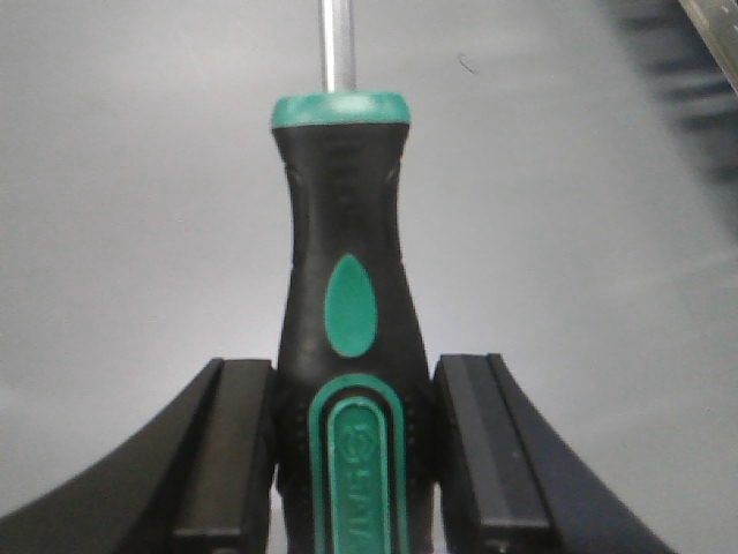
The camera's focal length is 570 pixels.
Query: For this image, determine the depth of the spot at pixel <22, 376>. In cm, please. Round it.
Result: 106 centimetres from the camera.
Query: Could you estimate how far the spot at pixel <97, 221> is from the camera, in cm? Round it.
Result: About 122 centimetres from the camera.
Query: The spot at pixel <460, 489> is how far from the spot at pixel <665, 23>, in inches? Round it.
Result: Approximately 73 inches.
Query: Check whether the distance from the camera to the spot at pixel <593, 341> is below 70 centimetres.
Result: No.
